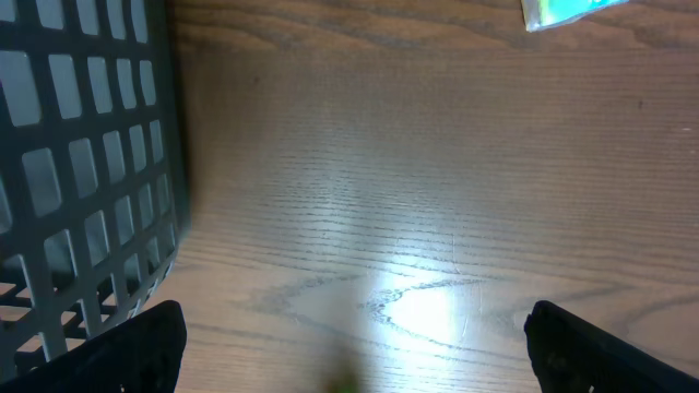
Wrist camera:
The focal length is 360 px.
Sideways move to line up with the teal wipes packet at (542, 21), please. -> 4.4 inches right
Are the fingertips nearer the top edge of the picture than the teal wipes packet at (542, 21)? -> No
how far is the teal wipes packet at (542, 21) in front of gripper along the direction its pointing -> 6.3 inches
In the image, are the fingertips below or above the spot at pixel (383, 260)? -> Below
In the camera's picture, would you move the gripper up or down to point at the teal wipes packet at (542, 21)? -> Up
